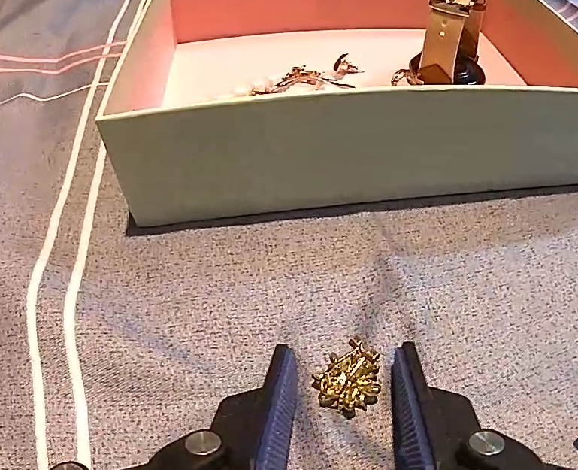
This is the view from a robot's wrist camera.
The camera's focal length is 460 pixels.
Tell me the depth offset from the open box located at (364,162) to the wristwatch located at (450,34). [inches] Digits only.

1.2

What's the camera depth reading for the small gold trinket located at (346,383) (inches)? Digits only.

4.6

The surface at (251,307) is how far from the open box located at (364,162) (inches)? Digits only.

2.3

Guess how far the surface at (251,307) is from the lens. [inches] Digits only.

5.4

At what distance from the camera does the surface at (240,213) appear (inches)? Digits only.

6.3

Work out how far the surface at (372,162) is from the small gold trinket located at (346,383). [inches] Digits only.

2.8

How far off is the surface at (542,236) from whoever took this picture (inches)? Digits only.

5.9

